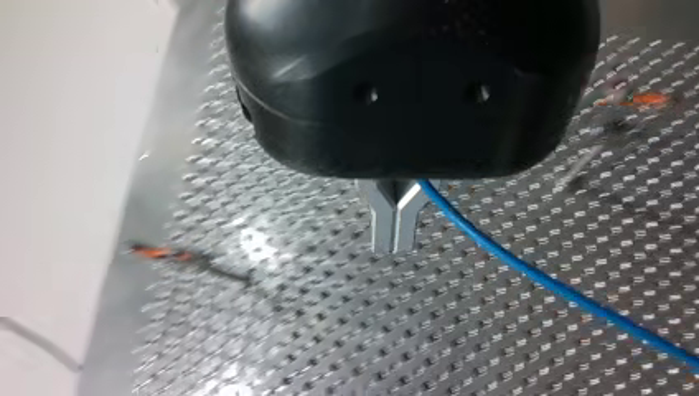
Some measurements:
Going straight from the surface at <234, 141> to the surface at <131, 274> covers 16 centimeters.
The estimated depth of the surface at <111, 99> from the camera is 54 centimeters.
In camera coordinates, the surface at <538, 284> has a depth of 43 centimeters.
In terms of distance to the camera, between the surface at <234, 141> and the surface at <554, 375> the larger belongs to the surface at <234, 141>.
